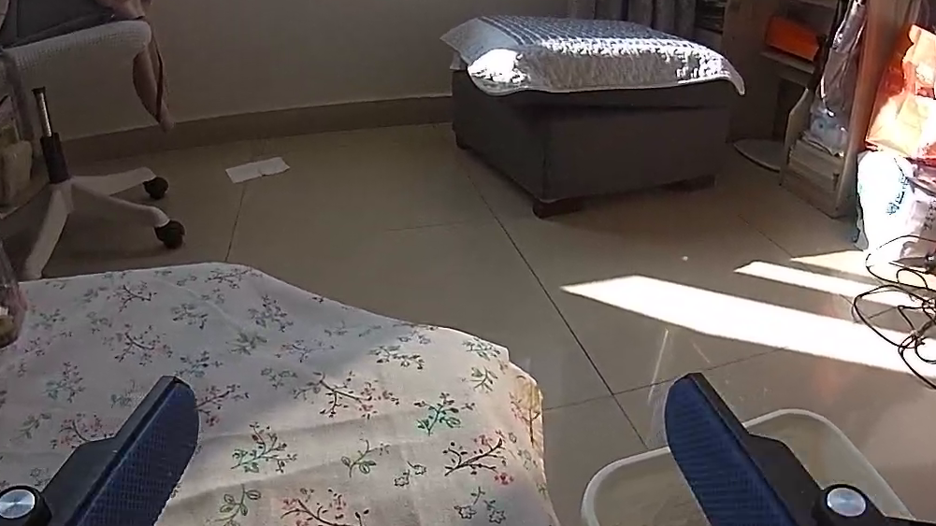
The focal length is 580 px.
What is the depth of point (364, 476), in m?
0.337
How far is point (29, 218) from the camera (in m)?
1.070
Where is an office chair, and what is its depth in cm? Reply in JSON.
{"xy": [62, 62], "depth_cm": 85.9}
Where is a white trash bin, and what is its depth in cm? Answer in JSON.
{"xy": [632, 496], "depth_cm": 35.3}
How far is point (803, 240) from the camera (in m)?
1.129
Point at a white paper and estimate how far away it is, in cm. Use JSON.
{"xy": [258, 171], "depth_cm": 155.4}
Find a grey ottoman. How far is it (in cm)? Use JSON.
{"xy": [590, 118], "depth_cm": 117.7}
